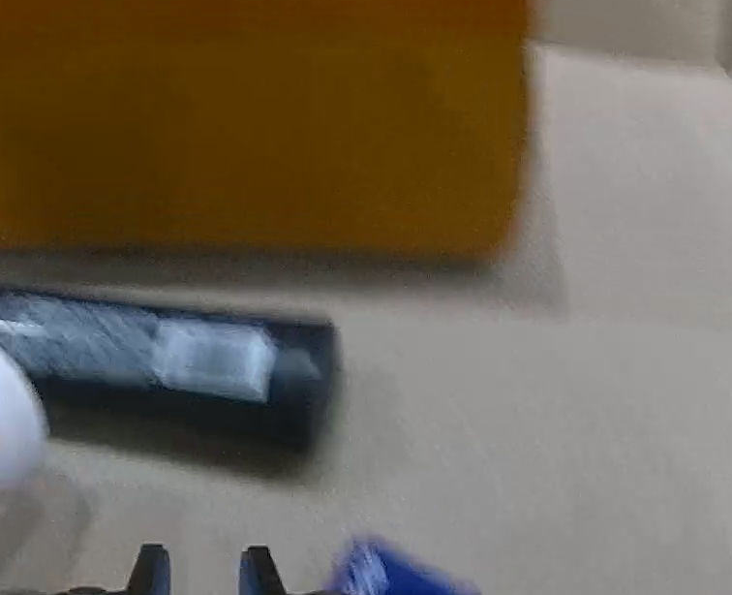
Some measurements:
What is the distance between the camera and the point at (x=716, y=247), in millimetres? It's roughly 214 mm from the lens.
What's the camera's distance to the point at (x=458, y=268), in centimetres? The point at (x=458, y=268) sits about 21.6 cm away.
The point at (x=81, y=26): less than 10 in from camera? Yes
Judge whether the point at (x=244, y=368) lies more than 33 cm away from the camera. No
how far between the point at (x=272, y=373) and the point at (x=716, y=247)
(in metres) About 0.146 m apart.
